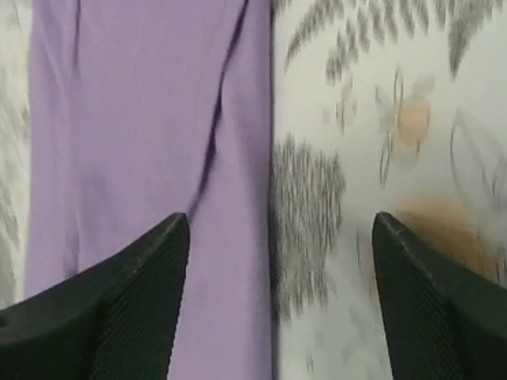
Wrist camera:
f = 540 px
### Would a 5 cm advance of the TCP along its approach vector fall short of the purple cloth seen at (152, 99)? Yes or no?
Yes.

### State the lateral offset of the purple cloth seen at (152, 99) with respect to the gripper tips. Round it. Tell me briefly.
Just about 6 cm to the left.

